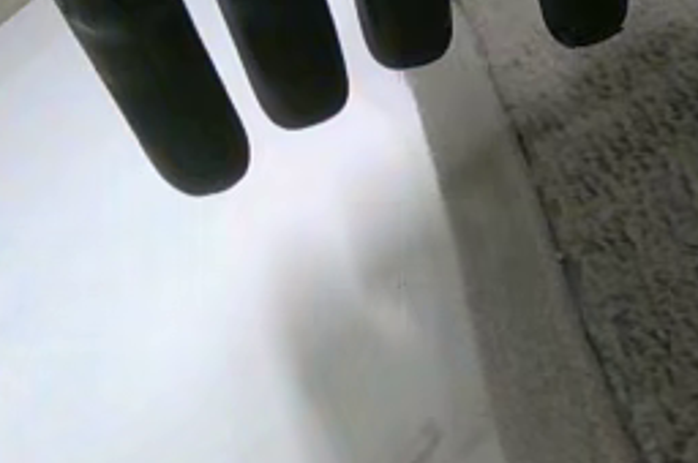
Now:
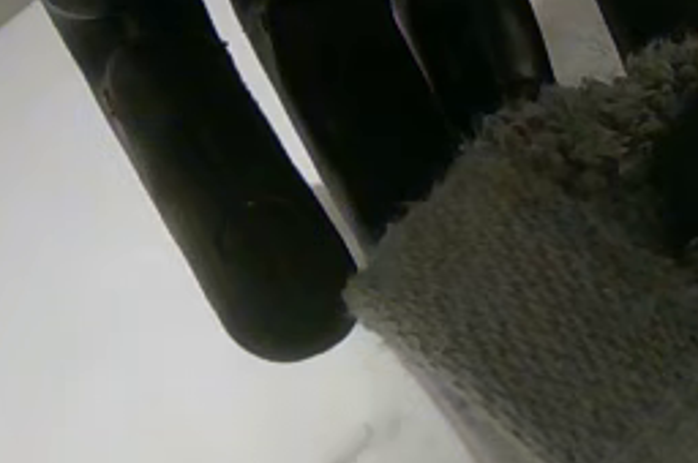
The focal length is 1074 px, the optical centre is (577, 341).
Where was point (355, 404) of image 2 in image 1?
[407, 377]
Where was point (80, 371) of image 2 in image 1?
[4, 357]
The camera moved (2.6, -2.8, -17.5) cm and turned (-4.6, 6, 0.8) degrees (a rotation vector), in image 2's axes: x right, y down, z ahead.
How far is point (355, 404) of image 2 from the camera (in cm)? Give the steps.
Same point in image 1: (407, 377)
Lens distortion: small
Without the rotation = (407, 377) rotated by (4.6, -6, -0.8) degrees = (289, 294)
Parallax in y = 294 - 404 = -110 px
Pixels from centre = 294 - 341 = -47 px
Depth = (focal length · move down - pixels from centre · move ahead) / parallax = (1074 · (-2.8) - (-47) · (-17.5)) / (-110) = (-3007.2 - 822.5) / (-110) = -3829.7 / (-110) = 34.8 cm
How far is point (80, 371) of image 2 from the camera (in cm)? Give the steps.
Same point in image 1: (4, 357)
Lens distortion: small
Without the rotation = (4, 357) rotated by (4.6, -6, -0.8) degrees = (-151, 278)
Parallax in x = -151 - 80 = -231 px
Pixels from centre = -151 - 577 = -728 px
Depth = (focal length · move right - pixels from centre · move ahead) / parallax = (1074 · 2.6 - (-728) · (-17.5)) / (-231) = (2792.4 - 12740) / (-231) = -9947.6 / (-231) = 43.1 cm
